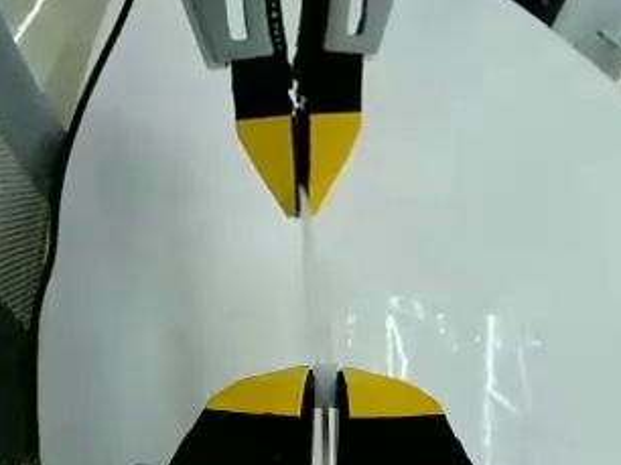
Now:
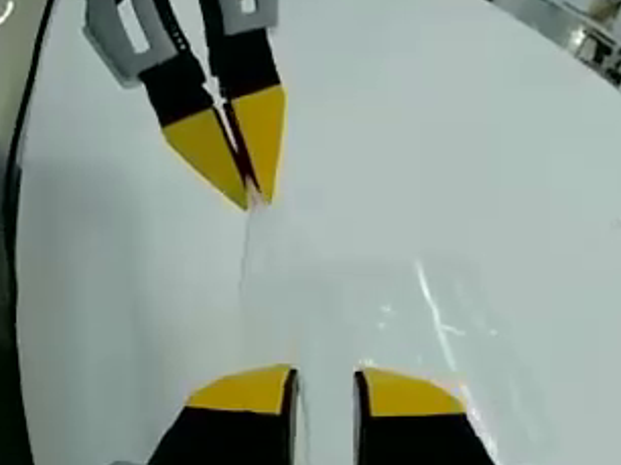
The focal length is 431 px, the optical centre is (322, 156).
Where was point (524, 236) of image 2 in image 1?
[573, 277]
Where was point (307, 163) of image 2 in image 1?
[368, 172]
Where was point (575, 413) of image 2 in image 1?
[600, 464]
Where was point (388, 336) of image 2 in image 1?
[433, 365]
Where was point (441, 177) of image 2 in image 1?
[499, 205]
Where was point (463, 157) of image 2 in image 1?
[521, 187]
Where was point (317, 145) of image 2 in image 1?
[379, 154]
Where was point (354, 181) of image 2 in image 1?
[413, 198]
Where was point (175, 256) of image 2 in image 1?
[222, 253]
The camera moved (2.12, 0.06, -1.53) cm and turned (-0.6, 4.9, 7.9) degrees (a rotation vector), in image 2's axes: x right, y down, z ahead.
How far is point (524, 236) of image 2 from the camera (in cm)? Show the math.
In image 1: (573, 277)
Lens distortion: too large to triangulate
Depth by eye ≈ 35.7 cm
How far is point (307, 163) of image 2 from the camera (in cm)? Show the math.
In image 1: (368, 172)
Lens distortion: small
With the camera's turn undone = (368, 172) rotated by (0.6, -4.9, -7.9) degrees = (333, 164)
Disparity in x = 333 − 307 = 26 px
Pixels from centre = 333 − 322 = 11 px
Depth = (focal length × move right − pixels from centre × move ahead) ÷ disparity = (431 × 2.12 − 11 × (-1.53)) ÷ 26 = (913.72 − (-16.83)) ÷ 26 = 930.55 ÷ 26 = 35.8 cm
